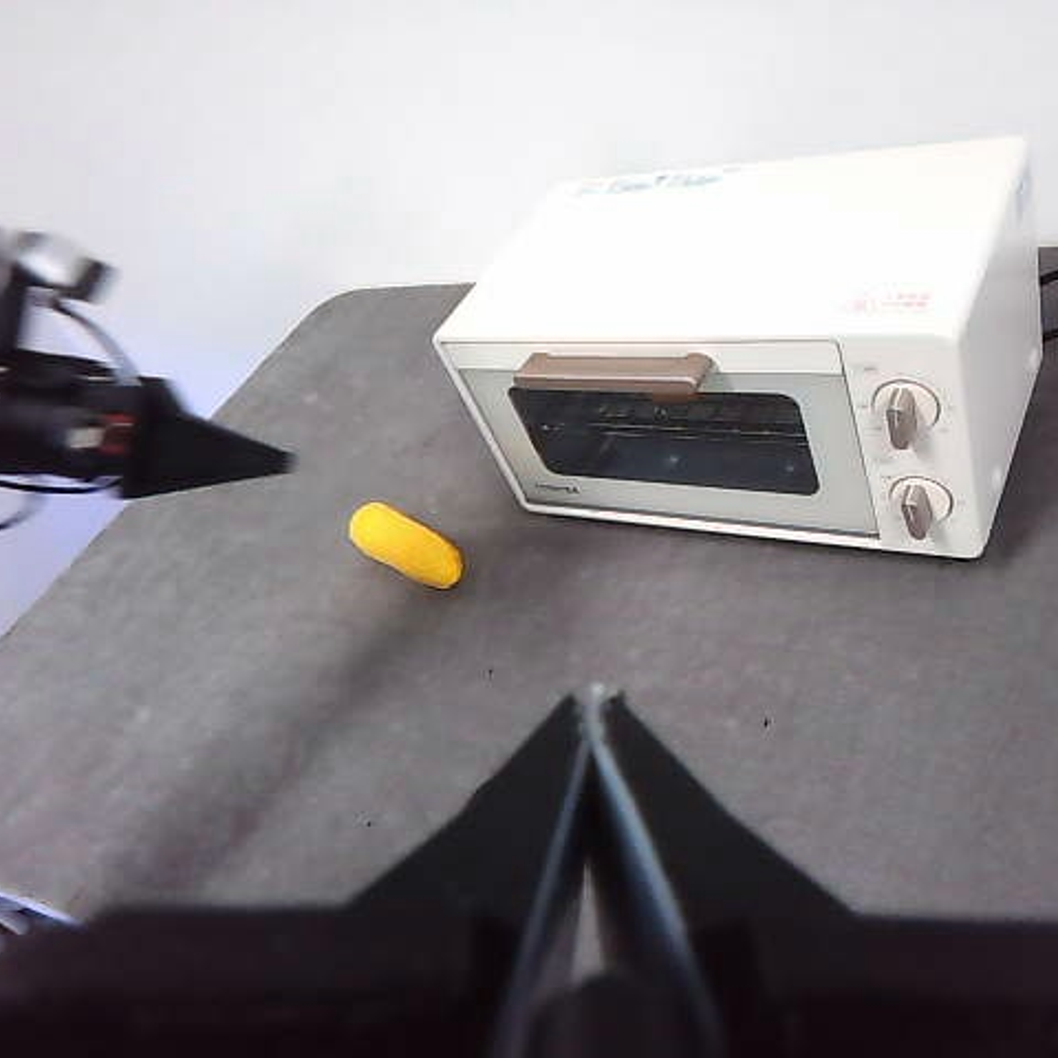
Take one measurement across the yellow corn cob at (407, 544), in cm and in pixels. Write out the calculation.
Real size ≈ 4.5 cm
Edges: (394, 569), (420, 521)
Size in the image = √((420 − 394)² + (569 − 521)²) = 55 px
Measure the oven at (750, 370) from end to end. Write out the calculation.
Real size ≈ 41.2 cm
Edges: (462, 397), (1041, 344)
Size in the image = √((1041 − 462)² + (397 − 344)²) = 581 px
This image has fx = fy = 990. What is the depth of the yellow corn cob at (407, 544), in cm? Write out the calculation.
Depth = focal length × real size ÷ size in the image = 990 × 4.5 ÷ 55 = 81.0 cm
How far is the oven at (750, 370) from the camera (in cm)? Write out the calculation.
Depth = focal length × real size ÷ size in the image = 990 × 41.2 ÷ 581 = 70.2 cm
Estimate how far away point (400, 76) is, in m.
1.005
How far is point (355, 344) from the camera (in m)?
1.166
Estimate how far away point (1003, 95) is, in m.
0.799
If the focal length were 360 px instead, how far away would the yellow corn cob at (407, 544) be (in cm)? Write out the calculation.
Depth = focal length × real size ÷ size in the image = 360 × 4.5 ÷ 55 = 29.5 cm
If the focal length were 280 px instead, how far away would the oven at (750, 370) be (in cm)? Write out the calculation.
Depth = focal length × real size ÷ size in the image = 280 × 41.2 ÷ 581 = 19.9 cm
